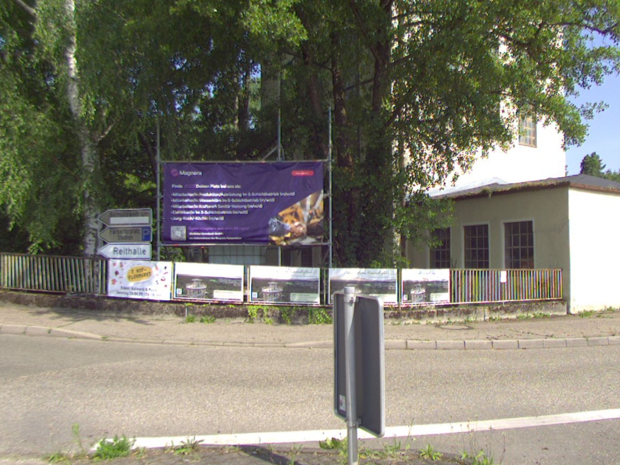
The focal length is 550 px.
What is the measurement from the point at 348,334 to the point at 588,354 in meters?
3.86

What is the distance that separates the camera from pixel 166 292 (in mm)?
11429

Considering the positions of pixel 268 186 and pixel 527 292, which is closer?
pixel 268 186

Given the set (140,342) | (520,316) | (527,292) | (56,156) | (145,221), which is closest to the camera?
(140,342)

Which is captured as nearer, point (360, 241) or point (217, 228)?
point (217, 228)

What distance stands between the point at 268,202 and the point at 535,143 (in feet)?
53.8

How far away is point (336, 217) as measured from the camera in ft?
43.8

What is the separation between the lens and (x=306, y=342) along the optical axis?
897 centimetres

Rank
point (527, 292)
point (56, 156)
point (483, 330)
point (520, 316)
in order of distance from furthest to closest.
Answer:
1. point (527, 292)
2. point (56, 156)
3. point (520, 316)
4. point (483, 330)

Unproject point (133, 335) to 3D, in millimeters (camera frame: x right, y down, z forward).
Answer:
(-3030, 1708, 9658)

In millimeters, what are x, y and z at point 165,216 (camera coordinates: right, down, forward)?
(-3035, -310, 11884)

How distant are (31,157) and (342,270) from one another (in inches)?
309

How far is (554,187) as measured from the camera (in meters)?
14.7

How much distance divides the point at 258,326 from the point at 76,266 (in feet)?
14.0

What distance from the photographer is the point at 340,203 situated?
1313 cm

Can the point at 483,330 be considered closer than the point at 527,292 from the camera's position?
Yes

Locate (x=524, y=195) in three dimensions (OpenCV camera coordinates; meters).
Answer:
(6.14, -1.02, 15.49)

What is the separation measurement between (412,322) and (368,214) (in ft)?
10.4

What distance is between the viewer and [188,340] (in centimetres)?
923

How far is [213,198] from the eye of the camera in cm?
1183

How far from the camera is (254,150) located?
17.6 m

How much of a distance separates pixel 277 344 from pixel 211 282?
9.44ft

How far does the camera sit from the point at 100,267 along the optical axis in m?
13.3
